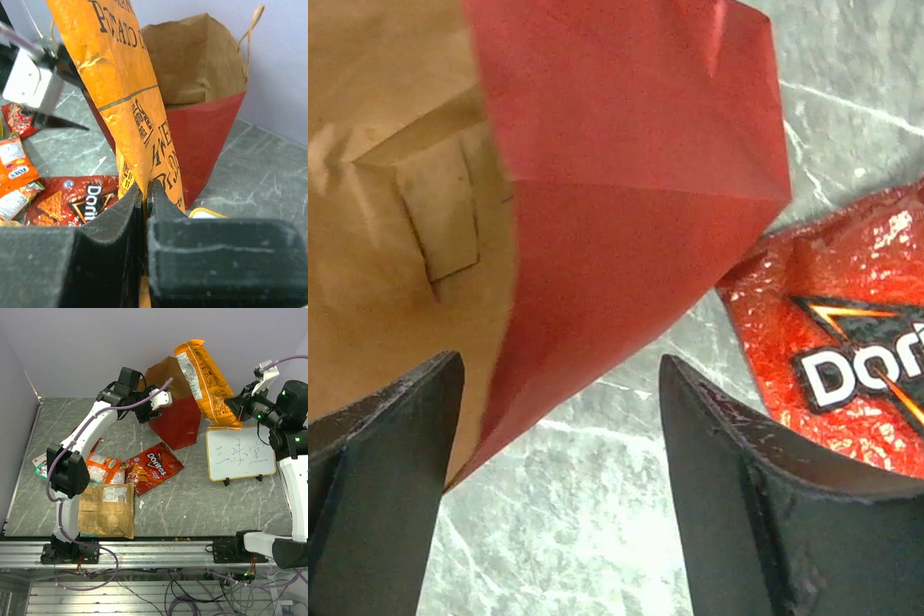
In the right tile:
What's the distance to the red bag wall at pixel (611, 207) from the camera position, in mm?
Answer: Maybe 147 millimetres.
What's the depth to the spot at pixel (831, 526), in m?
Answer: Looks like 0.049 metres.
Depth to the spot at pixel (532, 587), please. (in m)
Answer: 0.401 metres from the camera.
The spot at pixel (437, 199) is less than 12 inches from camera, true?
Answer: no
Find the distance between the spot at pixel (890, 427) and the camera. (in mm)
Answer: Estimated at 297 millimetres.
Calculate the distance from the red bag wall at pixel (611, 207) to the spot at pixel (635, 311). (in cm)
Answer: The distance is about 4.2 centimetres.
